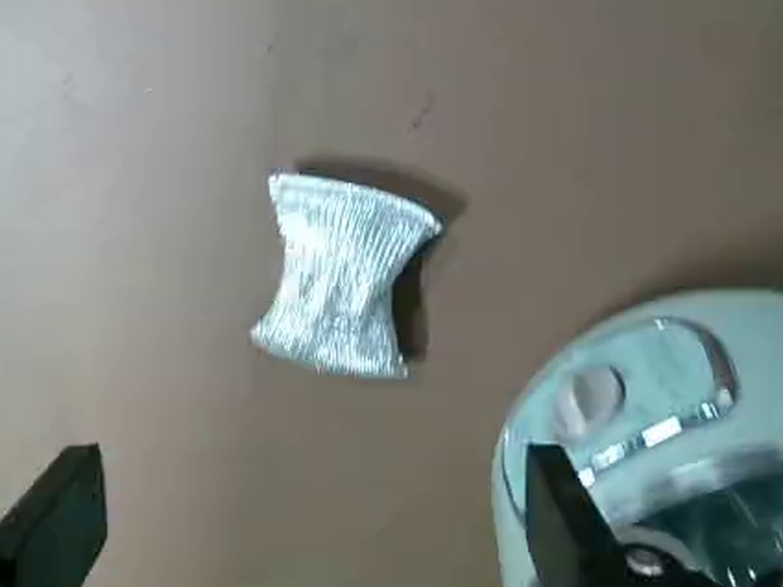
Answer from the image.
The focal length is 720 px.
How much approach distance remains between the fingertips and the sponge at (344, 270)? Tell me briefly.
Answer: 24.0 cm ahead.
Is the pot at (765, 438) to your left, gripper-wise? True or false?
Answer: false
What's the forward offset of the pot at (765, 438) from the fingertips along the tool axis? Tell me briefly.
Answer: 11.2 cm.
